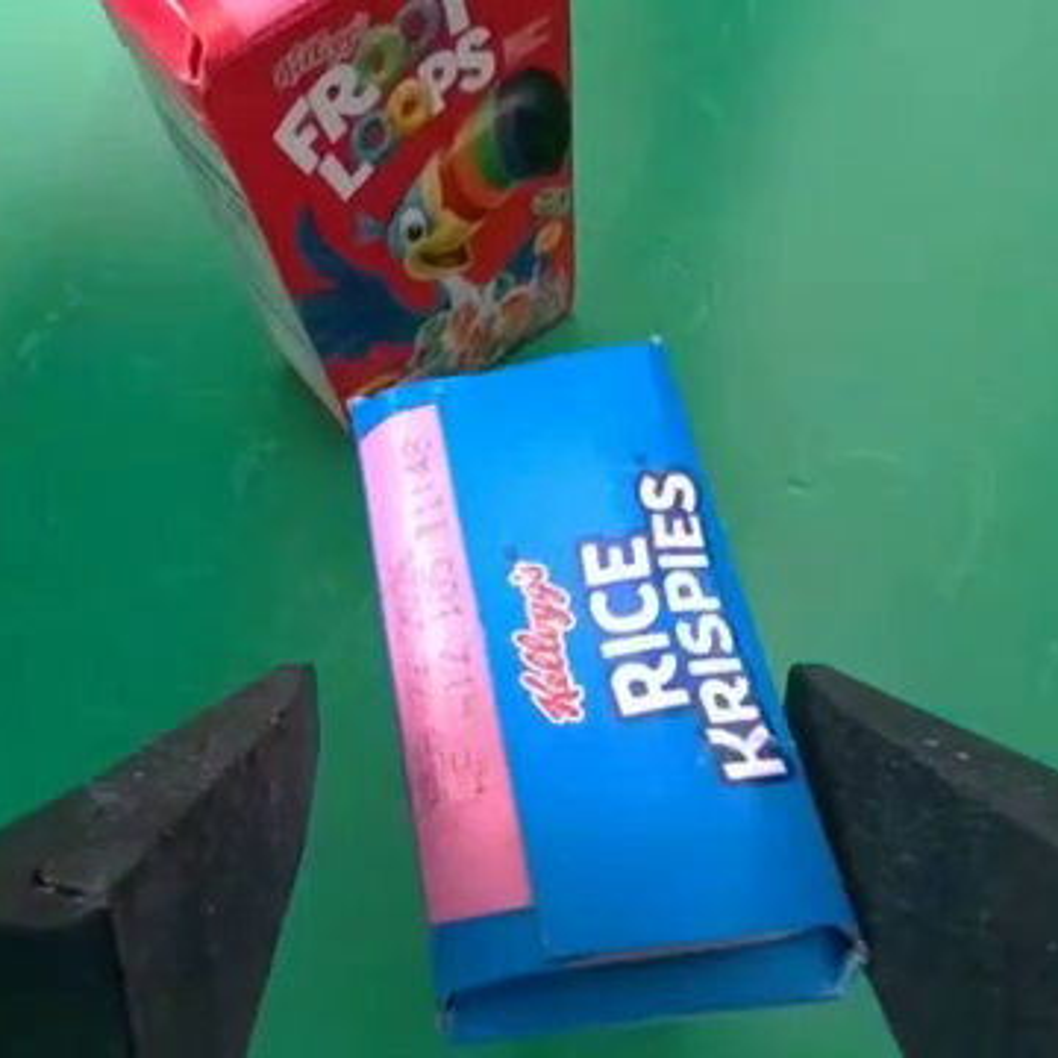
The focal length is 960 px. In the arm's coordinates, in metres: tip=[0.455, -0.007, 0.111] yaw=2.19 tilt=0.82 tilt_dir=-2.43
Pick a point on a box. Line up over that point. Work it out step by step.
Box: at (639, 900)
Where the gripper would land: (555, 703)
Offset right in the picture ~ 0.007 m
Offset up in the picture ~ -0.023 m
Picture right, in the arm's axes = (cos(yaw), sin(yaw)) = (cos(2.19), sin(2.19)) = (-0.580, 0.814)
Picture up, in the arm's axes = (-sin(yaw), cos(yaw)) = (-0.814, -0.580)
Move = offset right * picture right + offset up * picture up = 0.007 * (-0.580, 0.814) + (-0.023) * (-0.814, -0.580) = (0.015, 0.019) m
New position = tip + move = (0.455, -0.007) + (0.015, 0.019) = (0.470, 0.012) m
Length of the move = sqrt(0.015**2 + 0.019**2) = 0.024 m
Already lined up (within 0.02 m)? 0.024 >= 0.02, so no
